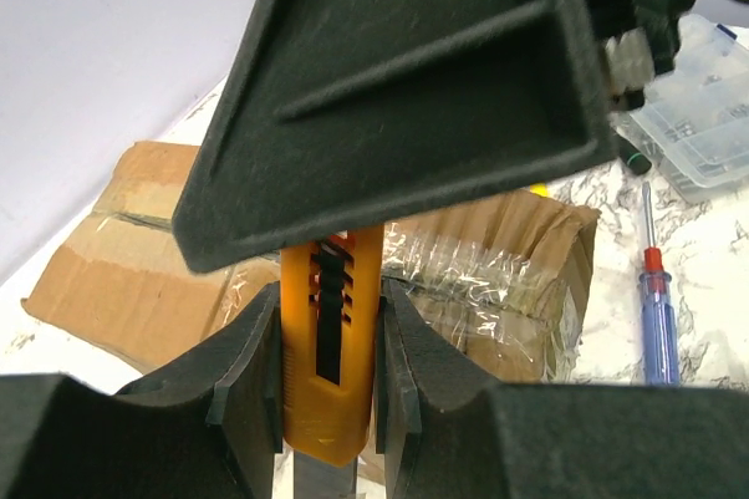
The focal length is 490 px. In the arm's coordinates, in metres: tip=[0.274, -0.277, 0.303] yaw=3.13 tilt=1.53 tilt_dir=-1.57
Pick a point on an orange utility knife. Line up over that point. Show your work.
Orange utility knife: pixel (332, 362)
Spot straight below the gripper: (332, 293)
Offset right in the picture ≈ 0.005 m
Offset up in the picture ≈ -0.029 m
Picture right, in the arm's axes = (cos(yaw), sin(yaw)) = (cos(3.13), sin(3.13)) = (-1.000, 0.012)
Picture up, in the arm's axes = (-sin(yaw), cos(yaw)) = (-0.012, -1.000)
Move = offset right × picture right + offset up × picture up = 0.005 × (-1.000, 0.012) + (-0.029) × (-0.012, -1.000) = (-0.005, 0.029) m
Goal = tip + move = (0.274, -0.277) + (-0.005, 0.029) = (0.269, -0.248) m
Distance to move = √((-0.005)² + 0.029²) = 0.029 m
Lined up to begin with (within 0.02 m)? 0.029 ≥ 0.02, so no
